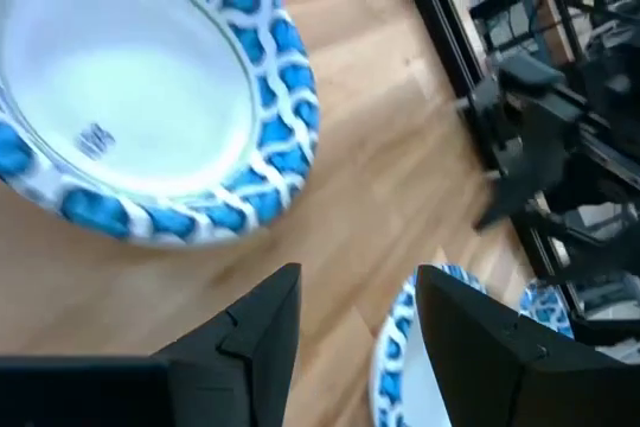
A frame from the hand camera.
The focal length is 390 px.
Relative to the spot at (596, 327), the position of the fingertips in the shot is higher.
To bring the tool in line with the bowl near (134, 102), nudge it left.
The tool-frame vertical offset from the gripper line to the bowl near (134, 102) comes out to 0.043 metres up.
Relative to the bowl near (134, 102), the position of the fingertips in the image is lower.
